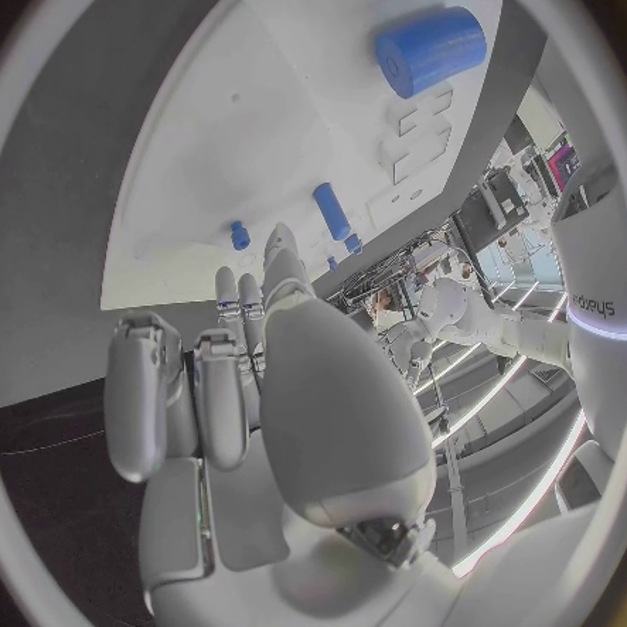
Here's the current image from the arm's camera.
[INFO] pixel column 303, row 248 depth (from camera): 27 cm
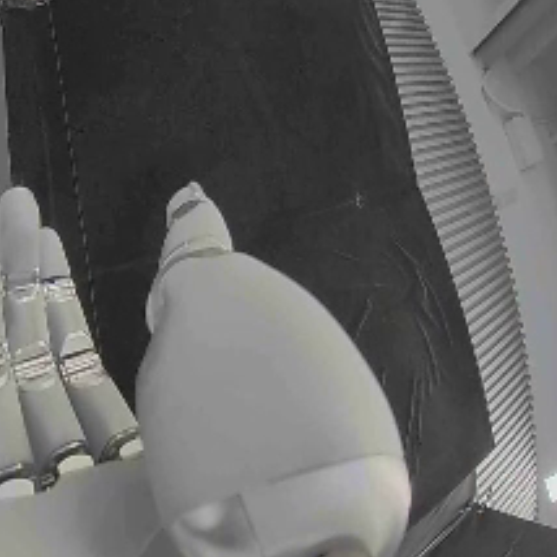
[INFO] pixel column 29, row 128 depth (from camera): 79 cm
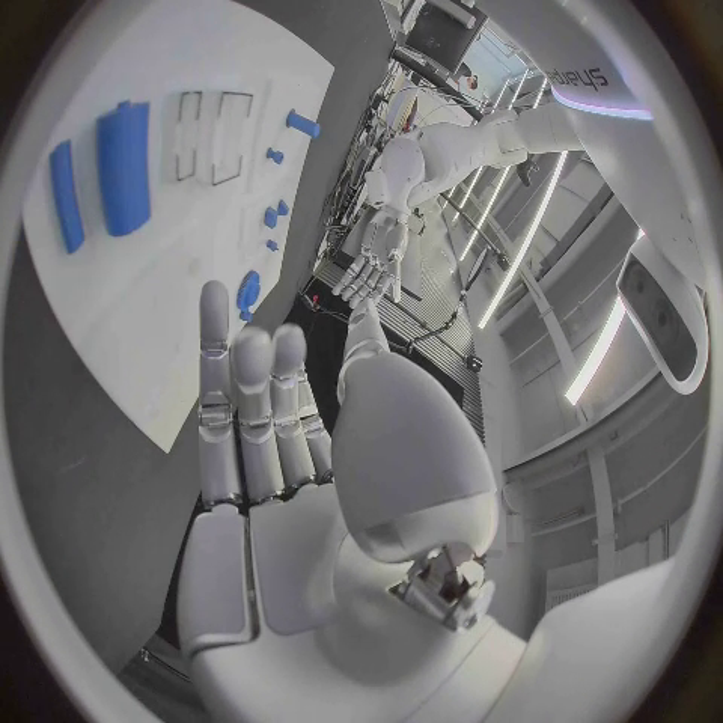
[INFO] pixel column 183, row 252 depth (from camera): 15 cm
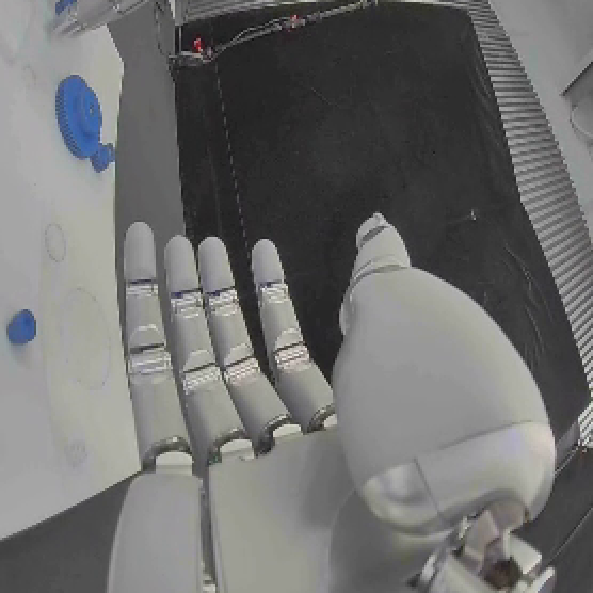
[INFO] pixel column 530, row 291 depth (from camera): 97 cm
